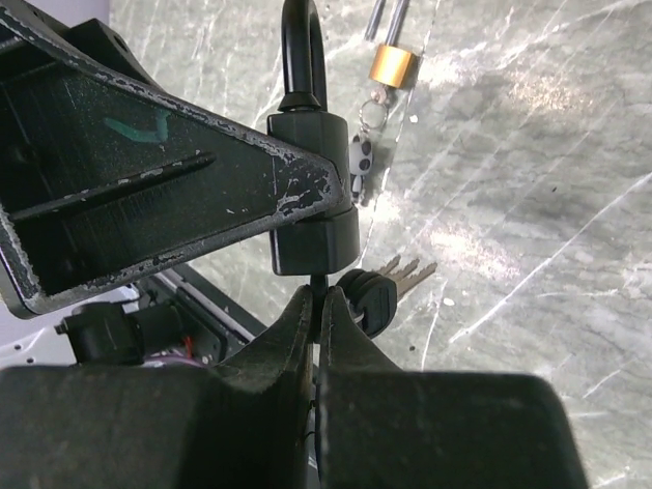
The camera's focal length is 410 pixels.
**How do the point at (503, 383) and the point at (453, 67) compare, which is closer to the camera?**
the point at (503, 383)

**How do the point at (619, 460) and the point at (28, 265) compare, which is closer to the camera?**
the point at (28, 265)

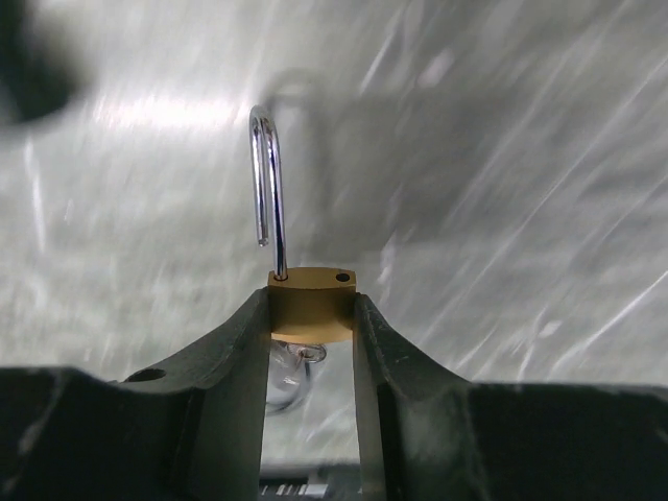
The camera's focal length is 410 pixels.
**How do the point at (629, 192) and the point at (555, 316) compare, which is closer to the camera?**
the point at (629, 192)

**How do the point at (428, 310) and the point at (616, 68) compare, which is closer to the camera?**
the point at (616, 68)

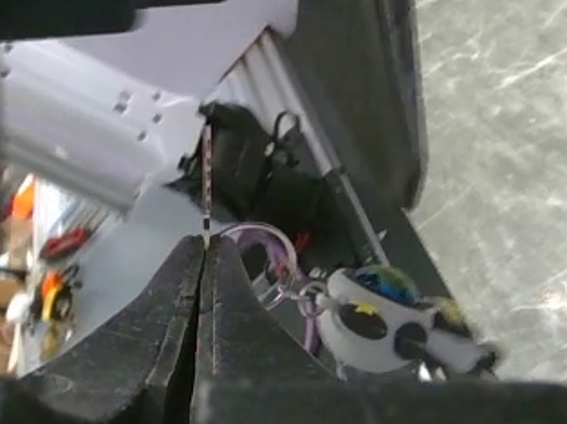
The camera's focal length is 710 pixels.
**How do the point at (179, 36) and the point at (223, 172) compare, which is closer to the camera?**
the point at (223, 172)

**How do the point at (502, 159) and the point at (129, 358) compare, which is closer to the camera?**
the point at (129, 358)

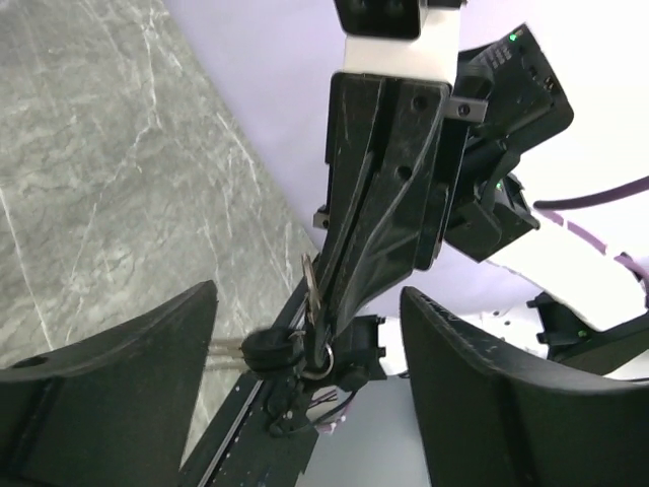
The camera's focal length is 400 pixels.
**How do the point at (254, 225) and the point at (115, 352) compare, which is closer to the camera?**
the point at (115, 352)

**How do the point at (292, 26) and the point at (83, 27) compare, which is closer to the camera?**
the point at (83, 27)

